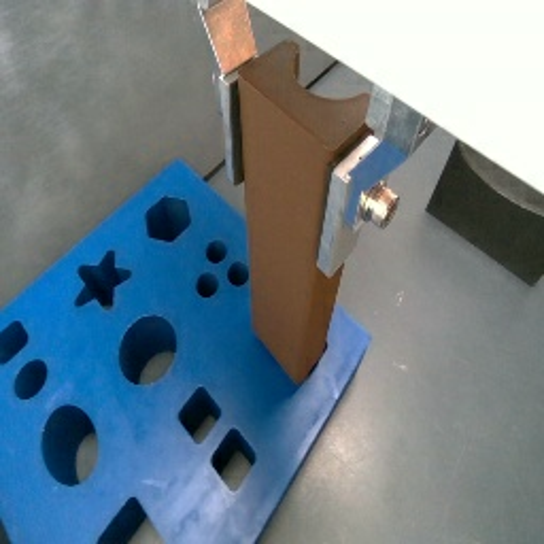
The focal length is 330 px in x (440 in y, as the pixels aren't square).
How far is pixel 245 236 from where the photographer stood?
29.5cm

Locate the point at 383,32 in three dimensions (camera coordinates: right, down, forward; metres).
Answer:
(0.027, -0.041, 0.075)

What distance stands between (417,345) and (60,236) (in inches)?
13.44

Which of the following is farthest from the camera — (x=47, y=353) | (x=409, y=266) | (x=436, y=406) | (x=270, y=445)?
(x=409, y=266)

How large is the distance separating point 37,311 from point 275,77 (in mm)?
240

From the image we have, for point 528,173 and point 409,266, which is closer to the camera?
point 528,173

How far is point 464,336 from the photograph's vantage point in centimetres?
31.2

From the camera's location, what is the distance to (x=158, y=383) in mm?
237

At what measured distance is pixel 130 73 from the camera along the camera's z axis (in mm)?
337

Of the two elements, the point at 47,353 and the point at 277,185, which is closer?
the point at 277,185

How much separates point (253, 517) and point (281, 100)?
0.587ft

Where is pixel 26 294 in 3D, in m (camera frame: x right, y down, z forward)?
(-0.194, 0.012, 0.267)

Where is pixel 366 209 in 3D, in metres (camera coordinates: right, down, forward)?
(0.034, -0.017, 0.113)

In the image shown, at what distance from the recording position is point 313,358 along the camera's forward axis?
8.69 inches

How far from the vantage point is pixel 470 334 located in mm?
313

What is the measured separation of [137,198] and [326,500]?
0.837ft

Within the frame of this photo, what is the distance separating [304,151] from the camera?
11.7cm

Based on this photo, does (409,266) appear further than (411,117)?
Yes

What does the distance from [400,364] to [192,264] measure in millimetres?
196

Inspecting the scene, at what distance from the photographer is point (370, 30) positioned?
0.253 feet

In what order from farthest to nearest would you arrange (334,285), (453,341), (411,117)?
(453,341) → (334,285) → (411,117)

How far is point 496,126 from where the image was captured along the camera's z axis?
0.07m

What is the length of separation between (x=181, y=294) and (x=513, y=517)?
0.28 meters
